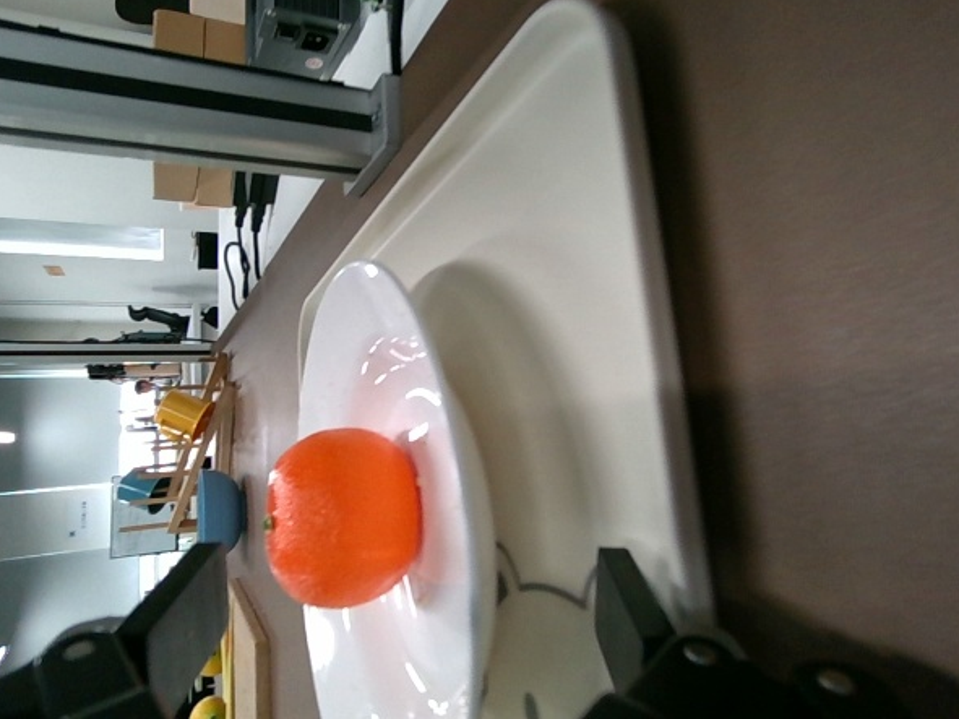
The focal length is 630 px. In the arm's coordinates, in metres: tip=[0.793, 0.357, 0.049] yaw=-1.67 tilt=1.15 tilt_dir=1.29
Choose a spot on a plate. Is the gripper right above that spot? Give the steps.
Plate: pixel (403, 654)
Where the gripper would land: (567, 538)
Error right in the image ≈ -0.114 m
Error up in the image ≈ -0.078 m
Image right, in the arm's axes = (cos(yaw), sin(yaw)) = (cos(-1.67), sin(-1.67)) = (-0.099, -0.995)
Image up, in the arm's axes = (-sin(yaw), cos(yaw)) = (0.995, -0.099)
Move = error right · image right + error up · image up = -0.114 · (-0.099, -0.995) + (-0.078) · (0.995, -0.099) = (-0.066, 0.121) m
Target = tip + move = (0.793, 0.357) + (-0.066, 0.121) = (0.727, 0.478) m
Length of the move = √((-0.066)² + 0.121²) = 0.138 m
Lined up (within 0.02 m)? 0.138 ≥ 0.02, so no
